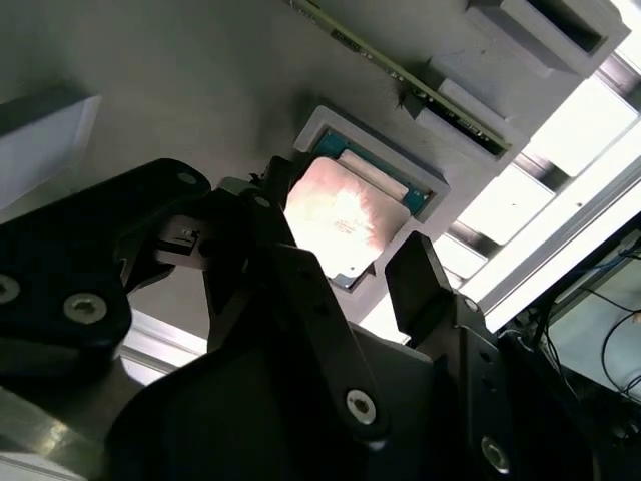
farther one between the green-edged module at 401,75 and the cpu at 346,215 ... The cpu.
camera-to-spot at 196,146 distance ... 6 inches.
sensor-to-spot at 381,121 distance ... 6 inches.
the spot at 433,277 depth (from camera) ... 5 inches.
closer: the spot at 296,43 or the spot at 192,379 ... The spot at 192,379.
